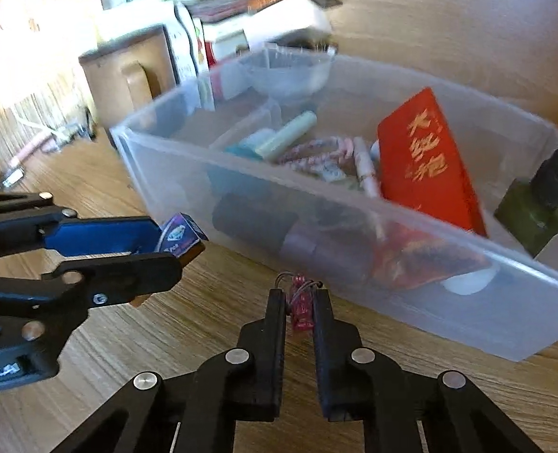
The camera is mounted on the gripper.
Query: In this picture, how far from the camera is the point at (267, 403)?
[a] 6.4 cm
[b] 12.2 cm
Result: [a]
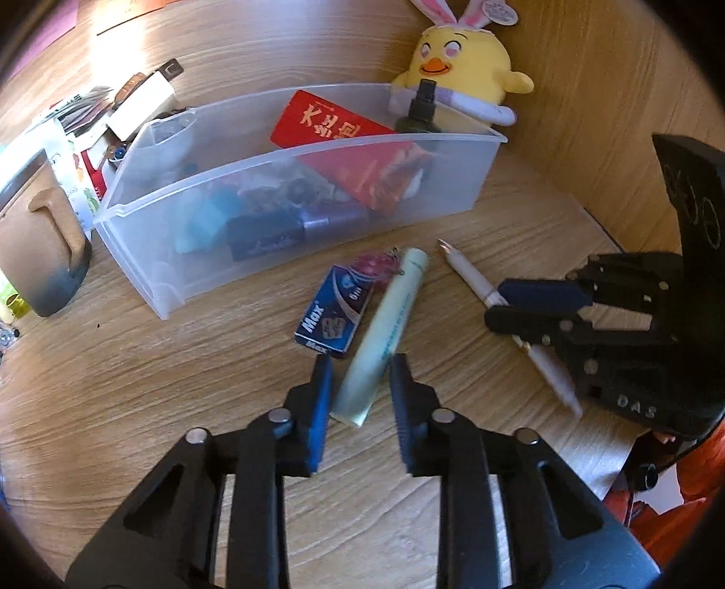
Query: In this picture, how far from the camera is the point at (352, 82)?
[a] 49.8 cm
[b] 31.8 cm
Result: [b]
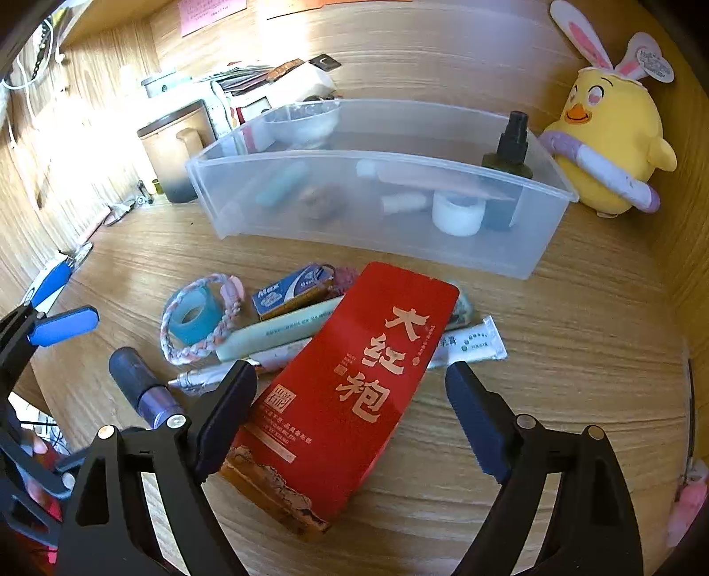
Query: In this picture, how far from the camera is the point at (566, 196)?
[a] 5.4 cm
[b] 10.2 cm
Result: [b]
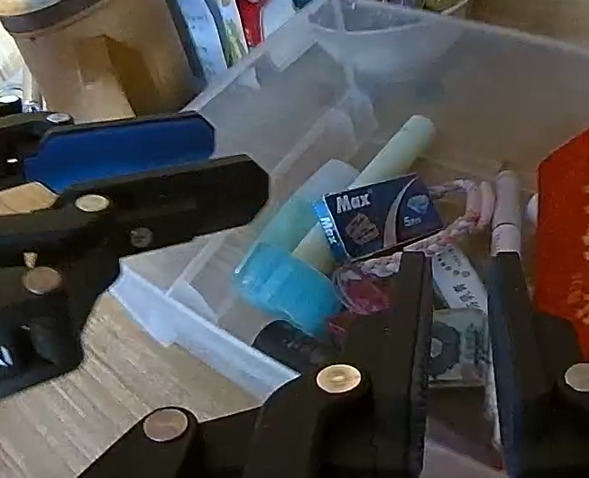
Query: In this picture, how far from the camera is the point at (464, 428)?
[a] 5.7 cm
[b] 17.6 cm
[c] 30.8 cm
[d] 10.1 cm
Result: [b]
